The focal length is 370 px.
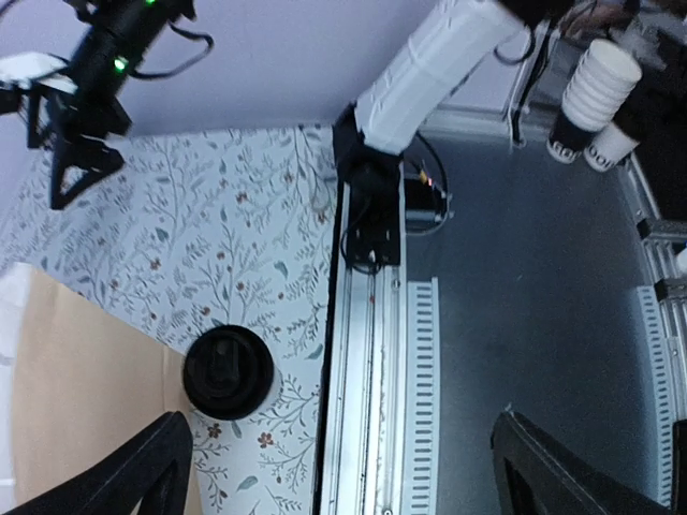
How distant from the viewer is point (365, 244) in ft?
1.56

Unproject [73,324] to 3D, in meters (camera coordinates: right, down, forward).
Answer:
(-0.201, 0.054, 0.222)

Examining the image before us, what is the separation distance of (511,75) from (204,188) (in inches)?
20.95

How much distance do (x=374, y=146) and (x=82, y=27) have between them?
55.2cm

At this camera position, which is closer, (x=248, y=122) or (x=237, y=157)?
(x=237, y=157)

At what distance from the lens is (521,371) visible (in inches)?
15.51

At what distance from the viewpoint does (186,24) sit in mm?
465

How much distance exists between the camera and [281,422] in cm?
38.4

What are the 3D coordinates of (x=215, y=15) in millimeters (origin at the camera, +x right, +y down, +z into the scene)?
(-190, -361, 455)

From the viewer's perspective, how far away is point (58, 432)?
0.568 feet

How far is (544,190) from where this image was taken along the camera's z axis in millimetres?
514

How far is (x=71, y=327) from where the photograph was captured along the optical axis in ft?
0.72

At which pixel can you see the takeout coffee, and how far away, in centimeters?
(228, 371), 29.5 centimeters

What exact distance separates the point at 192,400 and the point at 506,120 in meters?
0.63

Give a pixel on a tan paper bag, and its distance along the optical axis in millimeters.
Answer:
(75, 398), 202 millimeters

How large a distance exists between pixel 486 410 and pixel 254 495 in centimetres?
28.4

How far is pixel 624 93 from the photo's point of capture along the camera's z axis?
37.7 centimetres

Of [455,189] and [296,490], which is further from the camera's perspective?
[455,189]

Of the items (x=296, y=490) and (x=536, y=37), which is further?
(x=536, y=37)
